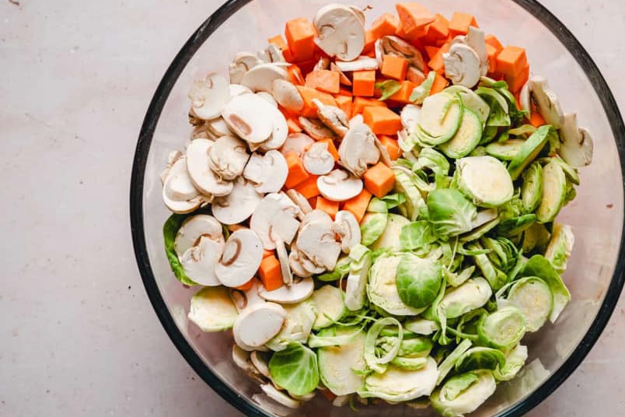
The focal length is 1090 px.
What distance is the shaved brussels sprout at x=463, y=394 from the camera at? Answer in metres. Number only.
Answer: 0.554
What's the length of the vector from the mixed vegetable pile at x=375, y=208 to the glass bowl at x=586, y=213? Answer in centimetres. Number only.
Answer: 12.6
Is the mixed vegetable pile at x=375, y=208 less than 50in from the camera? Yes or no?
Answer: Yes
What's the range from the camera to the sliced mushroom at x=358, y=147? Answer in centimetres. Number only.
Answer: 55.5
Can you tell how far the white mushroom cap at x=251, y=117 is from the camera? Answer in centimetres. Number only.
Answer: 55.1
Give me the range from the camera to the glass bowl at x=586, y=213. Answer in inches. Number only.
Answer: 24.1
